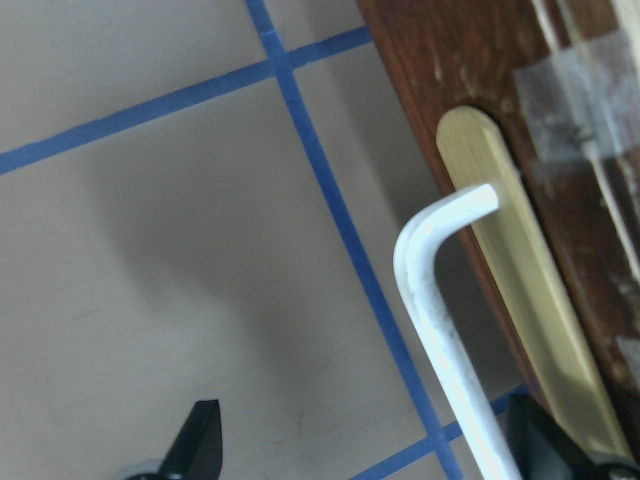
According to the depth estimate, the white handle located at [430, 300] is 131 mm from the camera.
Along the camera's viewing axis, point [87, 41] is 238 mm out.
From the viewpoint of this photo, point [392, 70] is 165 mm away.
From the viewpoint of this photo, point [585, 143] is 106 mm away.
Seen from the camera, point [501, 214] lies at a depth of 136 mm.
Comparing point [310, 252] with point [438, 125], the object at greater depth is point [310, 252].
